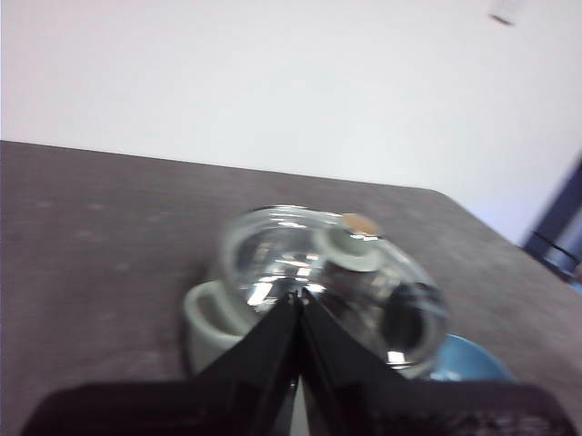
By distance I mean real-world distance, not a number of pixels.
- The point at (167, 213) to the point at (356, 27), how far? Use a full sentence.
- The actual distance between the point at (167, 213) and the point at (356, 27) is close to 533 mm.
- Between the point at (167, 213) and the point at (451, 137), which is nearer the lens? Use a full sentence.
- Between the point at (451, 137) and the point at (167, 213), the lens is nearest to the point at (167, 213).
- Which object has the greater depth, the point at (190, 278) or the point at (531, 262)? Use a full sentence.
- In terms of distance to the camera, between the point at (190, 278) and the point at (531, 262) the larger belongs to the point at (531, 262).
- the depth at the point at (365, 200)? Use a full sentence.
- The depth at the point at (365, 200) is 973 mm.
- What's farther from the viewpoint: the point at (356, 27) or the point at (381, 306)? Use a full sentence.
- Of the point at (356, 27) and the point at (381, 306), the more distant from the viewpoint is the point at (356, 27).
